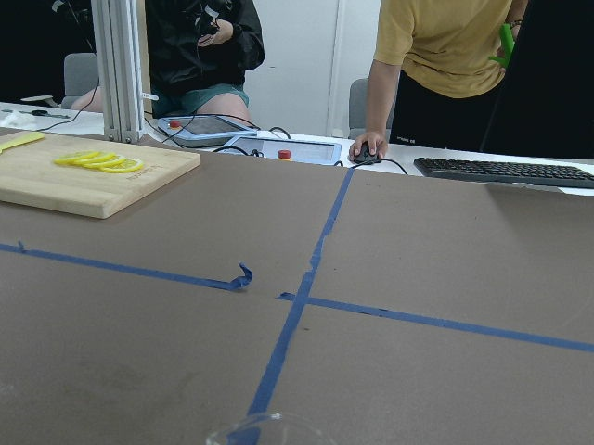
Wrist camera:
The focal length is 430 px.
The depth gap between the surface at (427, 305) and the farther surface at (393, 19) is 826 mm.
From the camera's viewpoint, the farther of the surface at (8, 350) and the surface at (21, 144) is the surface at (21, 144).
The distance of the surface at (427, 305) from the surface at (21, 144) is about 634 mm.
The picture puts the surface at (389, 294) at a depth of 371 mm.
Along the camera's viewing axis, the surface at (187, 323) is 318 mm out.
